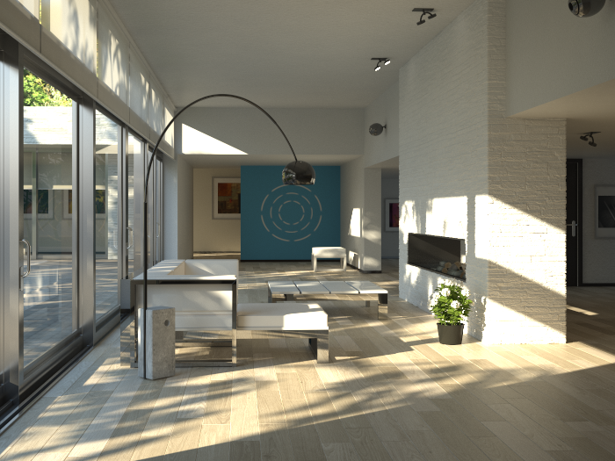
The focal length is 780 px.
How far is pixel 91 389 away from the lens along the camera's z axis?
499 cm

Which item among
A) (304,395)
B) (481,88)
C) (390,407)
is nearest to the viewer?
(390,407)

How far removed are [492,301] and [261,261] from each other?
11.3 m

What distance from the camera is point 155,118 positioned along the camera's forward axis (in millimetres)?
10919

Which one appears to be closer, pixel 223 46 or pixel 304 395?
pixel 304 395

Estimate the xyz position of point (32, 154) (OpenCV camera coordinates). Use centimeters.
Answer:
(-181, -50, 506)

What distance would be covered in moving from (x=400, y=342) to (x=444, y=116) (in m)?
2.59

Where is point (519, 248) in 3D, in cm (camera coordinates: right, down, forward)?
(183, 16, 677)

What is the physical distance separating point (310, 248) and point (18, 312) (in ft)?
43.7

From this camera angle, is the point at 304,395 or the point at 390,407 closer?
the point at 390,407

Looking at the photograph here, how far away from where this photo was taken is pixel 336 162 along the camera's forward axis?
16.5 m

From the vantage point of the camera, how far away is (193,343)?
21.5 feet

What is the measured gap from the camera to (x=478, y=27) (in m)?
6.94

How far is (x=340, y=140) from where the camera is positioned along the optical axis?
14.4 meters

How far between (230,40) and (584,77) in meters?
4.50

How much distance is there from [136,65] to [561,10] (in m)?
5.12

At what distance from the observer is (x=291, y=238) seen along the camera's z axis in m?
17.8

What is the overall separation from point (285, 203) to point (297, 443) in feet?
46.0

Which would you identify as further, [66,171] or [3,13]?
[66,171]

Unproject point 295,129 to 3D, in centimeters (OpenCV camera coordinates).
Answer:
(-22, -186, 1429)

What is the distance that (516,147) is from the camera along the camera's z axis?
6.75 m

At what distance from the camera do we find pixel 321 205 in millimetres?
17816

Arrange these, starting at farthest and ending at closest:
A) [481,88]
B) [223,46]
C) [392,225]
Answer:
[392,225]
[223,46]
[481,88]
